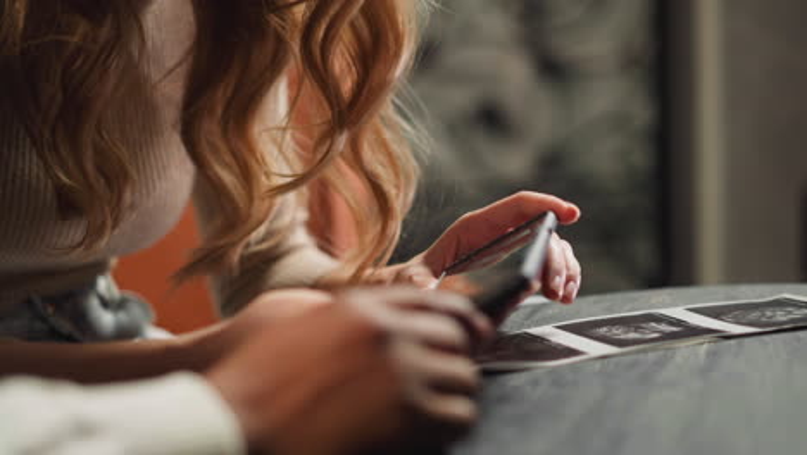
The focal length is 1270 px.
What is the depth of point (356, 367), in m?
0.66
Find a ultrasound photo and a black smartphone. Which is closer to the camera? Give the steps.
Ultrasound photo: pixel (637, 330), depth ≈ 98.2 cm
Black smartphone: pixel (526, 269), depth ≈ 76.7 cm
Compare the depths: 76.7 < 98.2
Closer: black smartphone
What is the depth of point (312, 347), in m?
0.68
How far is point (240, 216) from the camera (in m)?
1.20
